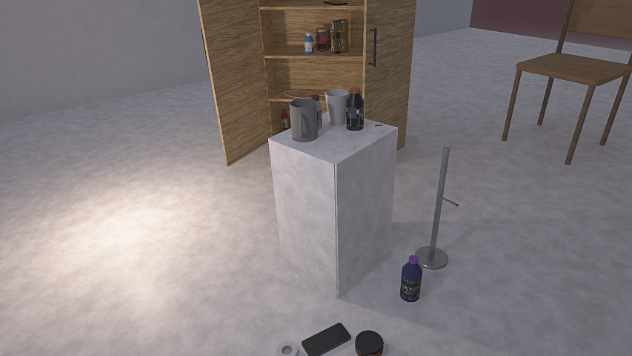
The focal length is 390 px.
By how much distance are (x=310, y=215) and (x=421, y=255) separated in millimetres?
523

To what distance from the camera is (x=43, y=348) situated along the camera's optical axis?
4.085ft

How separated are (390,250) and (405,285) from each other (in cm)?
26.8

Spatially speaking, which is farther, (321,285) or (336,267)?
(321,285)

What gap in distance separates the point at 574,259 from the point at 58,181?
249.7 cm

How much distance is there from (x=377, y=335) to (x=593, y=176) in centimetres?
154.2

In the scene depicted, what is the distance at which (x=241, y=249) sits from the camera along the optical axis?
5.298ft

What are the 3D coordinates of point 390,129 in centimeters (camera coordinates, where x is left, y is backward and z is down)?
(-24.5, -128.8, -15.9)

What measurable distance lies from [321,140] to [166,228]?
3.033 ft

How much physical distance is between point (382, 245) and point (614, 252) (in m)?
0.90

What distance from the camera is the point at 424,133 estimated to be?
2.51 metres

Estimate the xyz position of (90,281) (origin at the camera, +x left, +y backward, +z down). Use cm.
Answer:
(84.7, -149.3, 38.9)

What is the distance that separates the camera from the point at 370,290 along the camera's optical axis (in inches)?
54.92

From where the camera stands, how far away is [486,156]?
2221 millimetres

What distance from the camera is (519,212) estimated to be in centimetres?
175.2

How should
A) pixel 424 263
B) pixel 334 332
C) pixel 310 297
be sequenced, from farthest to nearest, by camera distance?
1. pixel 424 263
2. pixel 310 297
3. pixel 334 332

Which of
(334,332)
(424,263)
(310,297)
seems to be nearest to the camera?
(334,332)

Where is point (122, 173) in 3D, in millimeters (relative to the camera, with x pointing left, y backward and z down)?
(1080, -2214, -23)

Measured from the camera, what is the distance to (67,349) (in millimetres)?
1239

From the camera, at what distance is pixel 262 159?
2.29 meters

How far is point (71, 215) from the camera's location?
1.88 m

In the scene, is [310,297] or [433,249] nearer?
[310,297]
